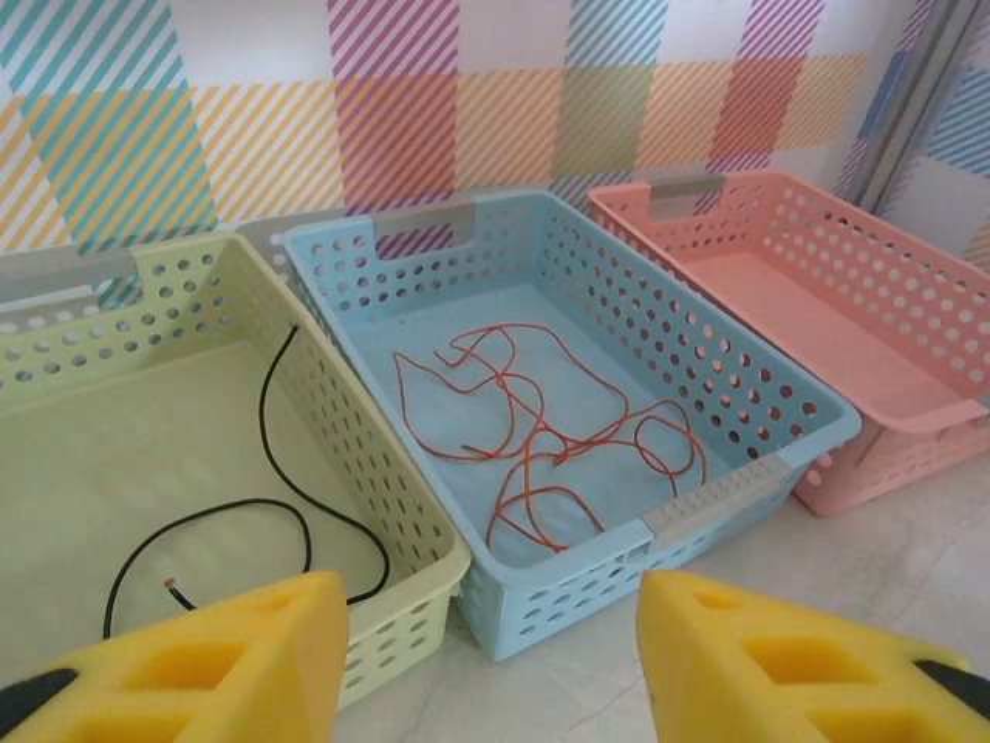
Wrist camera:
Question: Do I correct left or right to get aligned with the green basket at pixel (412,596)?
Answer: left

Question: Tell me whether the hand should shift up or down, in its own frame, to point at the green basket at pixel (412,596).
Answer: down

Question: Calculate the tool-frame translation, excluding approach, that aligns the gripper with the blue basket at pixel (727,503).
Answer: 9.8 cm right, 8.4 cm down

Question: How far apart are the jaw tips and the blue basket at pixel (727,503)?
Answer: approximately 18.3 cm

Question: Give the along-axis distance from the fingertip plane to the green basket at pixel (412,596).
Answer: approximately 8.4 cm

